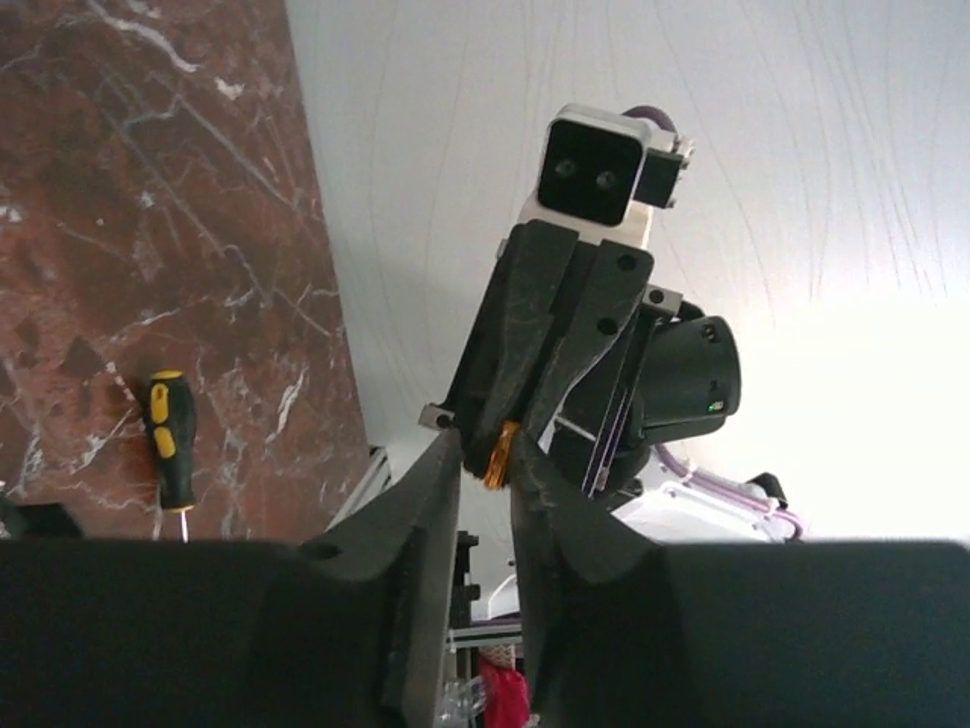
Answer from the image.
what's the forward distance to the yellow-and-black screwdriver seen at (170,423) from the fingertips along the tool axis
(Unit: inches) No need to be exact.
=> 4 in
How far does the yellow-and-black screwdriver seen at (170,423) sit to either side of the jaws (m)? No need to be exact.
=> 0.18 m to the left
